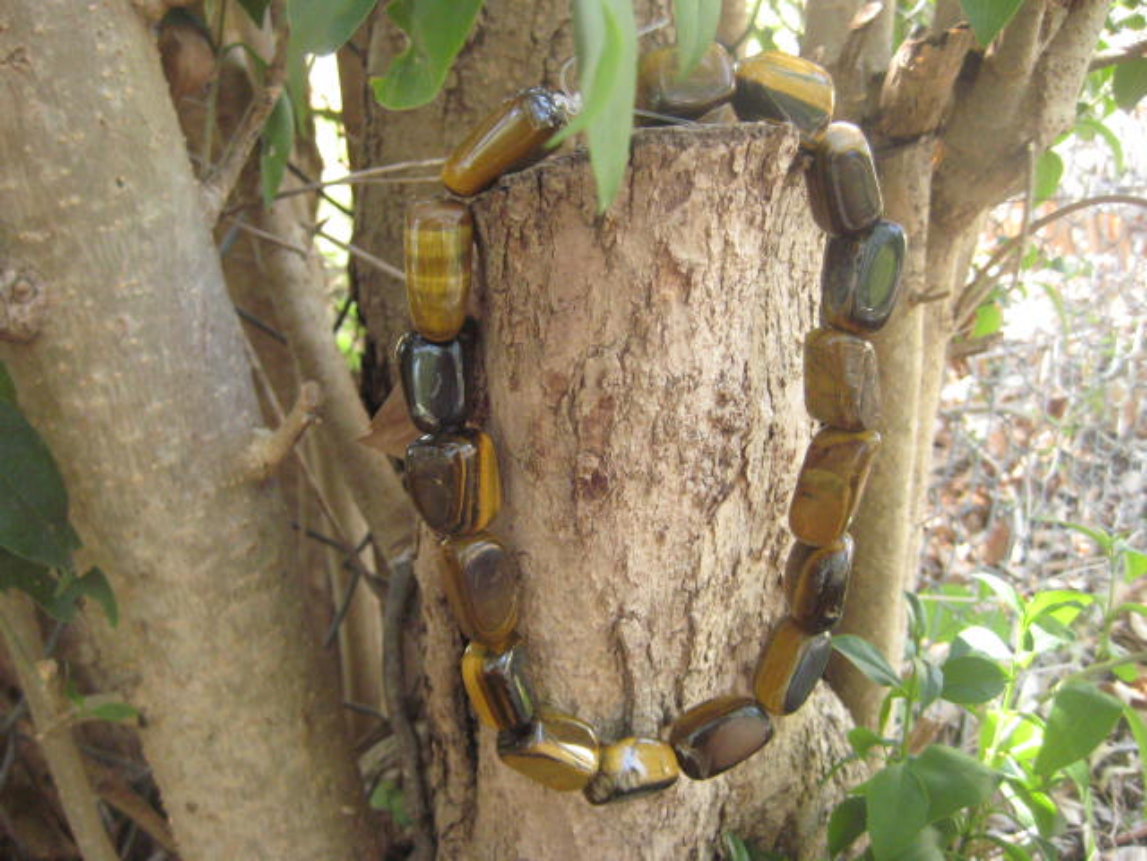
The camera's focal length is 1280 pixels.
Between the spot at [658, 452] and the green leaf at pixel [276, 147], which is at greater depth?
the green leaf at pixel [276, 147]
How far apart, point to point, are the tiger eye bead necklace at pixel [816, 492] and the spot at [721, 185]?
~7.9 cm
Q: distance between the golden yellow bead at pixel [438, 266] and the green leaf at pixel [276, 147]?
~9.9 cm
What is the depth value of the spot at [721, 185]?
~29.6 cm
I want to know how far the tiger eye bead necklace is from the camera.
~31.7 cm
Tell me how far into the scene the golden yellow bead at pixel [438, 266] sits, measured from the camera.
~30.1 cm
